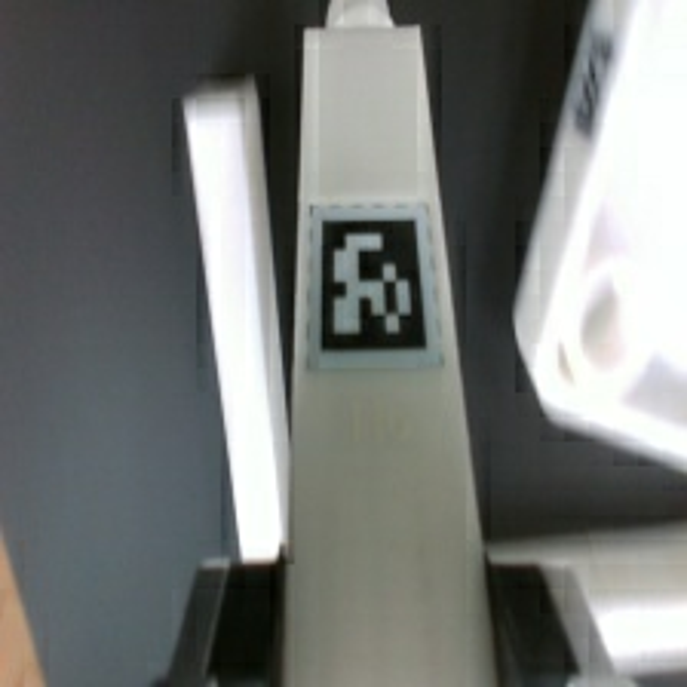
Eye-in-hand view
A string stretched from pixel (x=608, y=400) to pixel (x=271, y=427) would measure 14.9 cm.
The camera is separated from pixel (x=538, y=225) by 21.4 cm.
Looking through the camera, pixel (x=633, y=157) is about 20.5 cm away.
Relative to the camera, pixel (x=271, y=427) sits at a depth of 21.1 cm.
